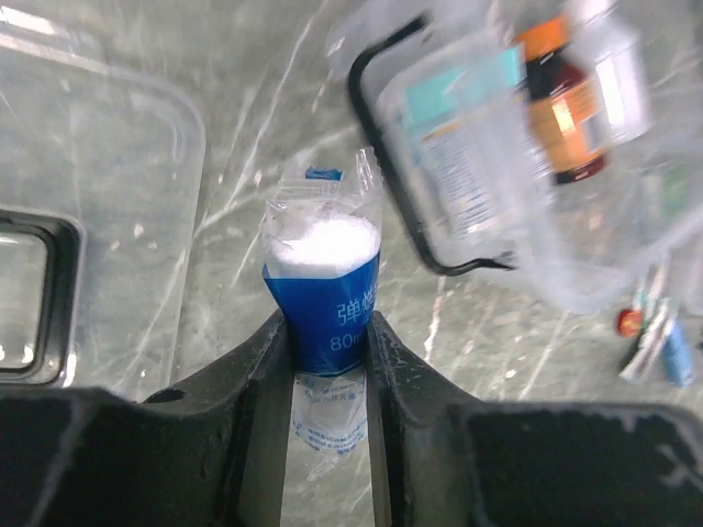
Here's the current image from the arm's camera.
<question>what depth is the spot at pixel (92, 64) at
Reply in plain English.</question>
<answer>The range from the camera to the spot at pixel (92, 64) is 19.6 cm.</answer>
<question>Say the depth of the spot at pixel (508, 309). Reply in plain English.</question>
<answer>In camera coordinates, the spot at pixel (508, 309) has a depth of 32.8 cm.</answer>
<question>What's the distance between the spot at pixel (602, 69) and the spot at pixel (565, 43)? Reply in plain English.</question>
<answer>Measured point to point, the spot at pixel (602, 69) and the spot at pixel (565, 43) are 3.4 cm apart.</answer>
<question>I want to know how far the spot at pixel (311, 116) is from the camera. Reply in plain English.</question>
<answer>The camera is separated from the spot at pixel (311, 116) by 24.2 cm.</answer>
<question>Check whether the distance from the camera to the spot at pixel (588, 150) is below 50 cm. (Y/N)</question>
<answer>Y.</answer>
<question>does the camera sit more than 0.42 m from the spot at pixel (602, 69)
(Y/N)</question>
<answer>N.</answer>
